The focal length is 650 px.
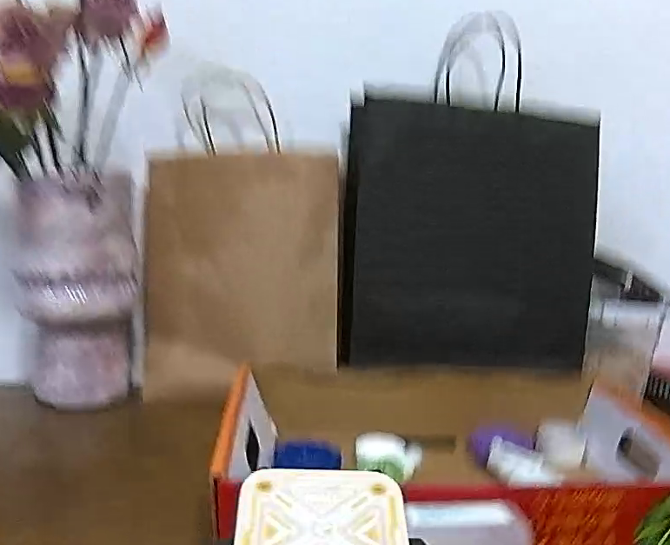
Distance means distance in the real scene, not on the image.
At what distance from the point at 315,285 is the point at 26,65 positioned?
0.353 meters

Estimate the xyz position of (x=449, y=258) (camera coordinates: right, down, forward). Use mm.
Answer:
(113, -15, 638)

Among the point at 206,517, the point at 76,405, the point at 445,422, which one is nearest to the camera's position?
the point at 206,517

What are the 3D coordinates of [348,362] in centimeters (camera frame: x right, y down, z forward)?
(1.3, 8.9, 64.2)

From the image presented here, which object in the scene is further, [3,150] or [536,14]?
[536,14]

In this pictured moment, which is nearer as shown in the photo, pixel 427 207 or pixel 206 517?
pixel 206 517

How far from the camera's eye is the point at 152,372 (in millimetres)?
668

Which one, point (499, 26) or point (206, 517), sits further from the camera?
point (499, 26)

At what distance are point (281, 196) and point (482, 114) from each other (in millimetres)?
219

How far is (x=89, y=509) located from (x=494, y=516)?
11.18 inches

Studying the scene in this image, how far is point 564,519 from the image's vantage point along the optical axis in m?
0.340

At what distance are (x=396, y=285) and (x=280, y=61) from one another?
0.287m

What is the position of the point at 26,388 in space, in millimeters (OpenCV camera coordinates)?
(-349, 121, 666)

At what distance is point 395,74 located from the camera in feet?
2.346

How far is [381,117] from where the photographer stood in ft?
2.043

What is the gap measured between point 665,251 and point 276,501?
2.554 ft

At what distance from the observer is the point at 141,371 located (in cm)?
69.3

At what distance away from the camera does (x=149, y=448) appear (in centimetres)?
53.1

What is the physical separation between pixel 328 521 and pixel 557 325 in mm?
570

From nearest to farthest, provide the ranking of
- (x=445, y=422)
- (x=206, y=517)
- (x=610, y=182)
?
(x=206, y=517)
(x=445, y=422)
(x=610, y=182)

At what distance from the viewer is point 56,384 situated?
61.8 centimetres

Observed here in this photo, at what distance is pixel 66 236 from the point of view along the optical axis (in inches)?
23.09

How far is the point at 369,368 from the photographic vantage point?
0.640m
